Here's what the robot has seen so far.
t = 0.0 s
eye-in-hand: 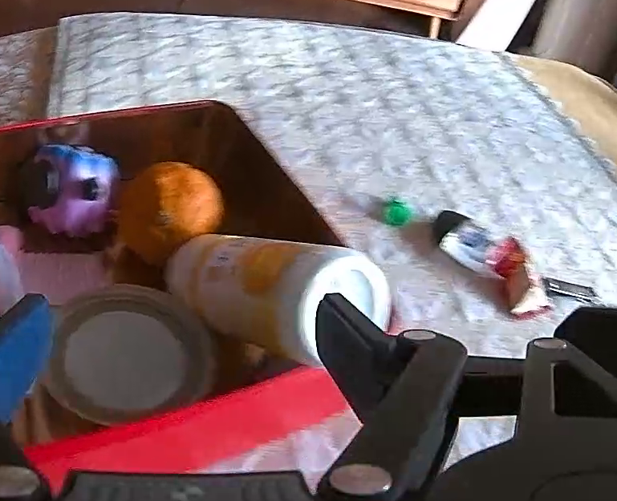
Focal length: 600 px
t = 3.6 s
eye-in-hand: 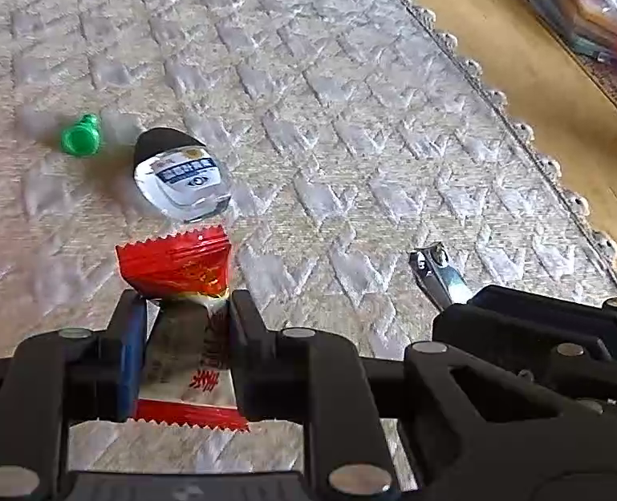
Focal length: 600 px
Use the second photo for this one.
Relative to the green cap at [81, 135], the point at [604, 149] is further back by 18.0 cm.
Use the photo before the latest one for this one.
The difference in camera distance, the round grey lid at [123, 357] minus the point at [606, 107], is -43.3 cm.
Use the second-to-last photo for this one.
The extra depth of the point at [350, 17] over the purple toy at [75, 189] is 156.4 cm.
